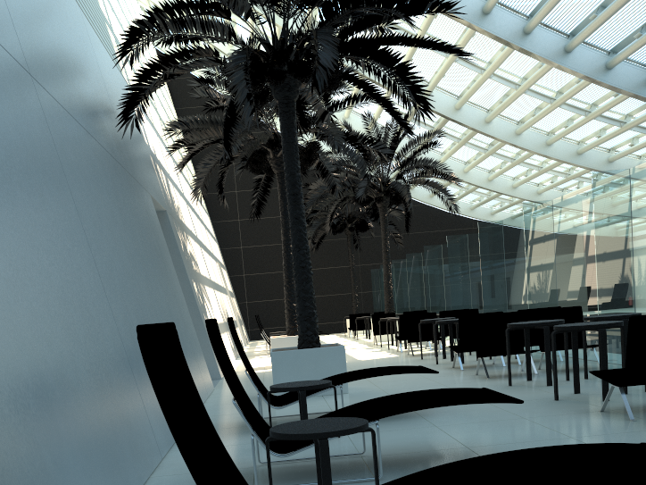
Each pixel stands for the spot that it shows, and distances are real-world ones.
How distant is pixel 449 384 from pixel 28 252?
22.8 feet

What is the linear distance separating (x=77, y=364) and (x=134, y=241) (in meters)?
4.49

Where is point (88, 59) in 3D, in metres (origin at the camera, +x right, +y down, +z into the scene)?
(-3.06, -2.34, 10.76)

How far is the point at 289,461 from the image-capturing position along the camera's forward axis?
579 centimetres

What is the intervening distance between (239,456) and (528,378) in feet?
16.7

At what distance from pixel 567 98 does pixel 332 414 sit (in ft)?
52.6

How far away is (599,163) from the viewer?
23807 millimetres

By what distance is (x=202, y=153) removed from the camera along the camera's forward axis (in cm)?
3581

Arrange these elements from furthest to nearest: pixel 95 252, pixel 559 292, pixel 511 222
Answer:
pixel 511 222
pixel 559 292
pixel 95 252

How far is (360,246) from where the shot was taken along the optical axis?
118 ft

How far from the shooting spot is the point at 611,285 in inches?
418

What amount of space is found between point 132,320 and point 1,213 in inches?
119

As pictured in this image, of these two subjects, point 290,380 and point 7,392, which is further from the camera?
point 290,380

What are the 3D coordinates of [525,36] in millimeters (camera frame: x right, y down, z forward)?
(4236, -4221, 17606)

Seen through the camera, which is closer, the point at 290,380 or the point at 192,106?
the point at 290,380

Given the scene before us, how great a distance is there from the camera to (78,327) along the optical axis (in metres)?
5.16

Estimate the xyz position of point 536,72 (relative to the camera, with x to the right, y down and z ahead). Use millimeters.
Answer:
(4966, -3842, 19351)

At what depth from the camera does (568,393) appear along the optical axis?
8487mm

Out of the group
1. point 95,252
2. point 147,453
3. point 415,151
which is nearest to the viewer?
point 147,453

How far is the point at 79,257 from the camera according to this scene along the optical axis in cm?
596

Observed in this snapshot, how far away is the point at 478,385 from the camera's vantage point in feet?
32.8

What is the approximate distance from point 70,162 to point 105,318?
158 cm

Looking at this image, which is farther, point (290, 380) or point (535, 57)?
point (535, 57)
